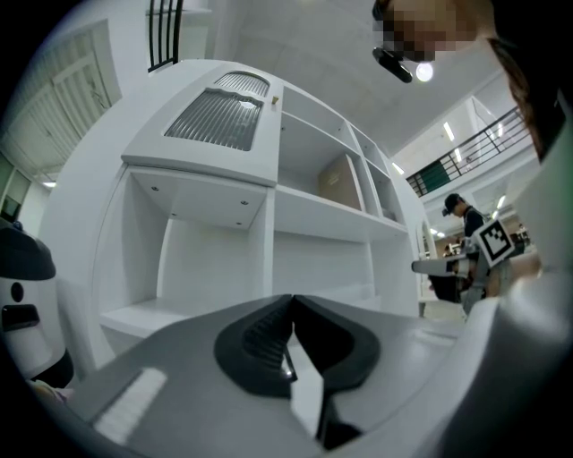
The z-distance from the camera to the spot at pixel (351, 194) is 46 centimeters.
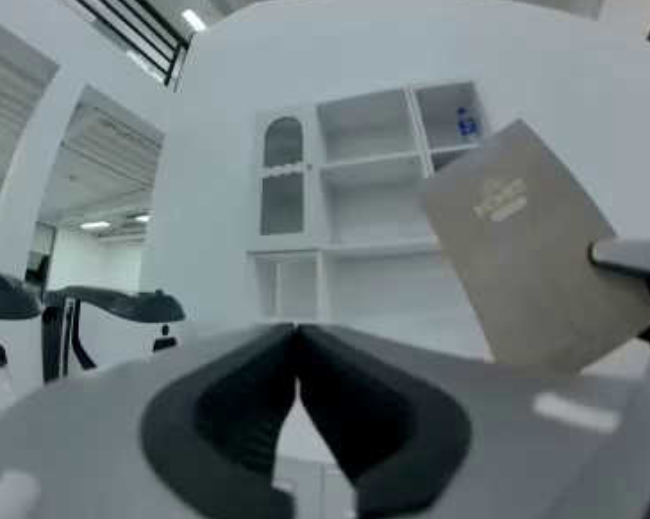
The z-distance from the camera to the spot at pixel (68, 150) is 220 centimeters.
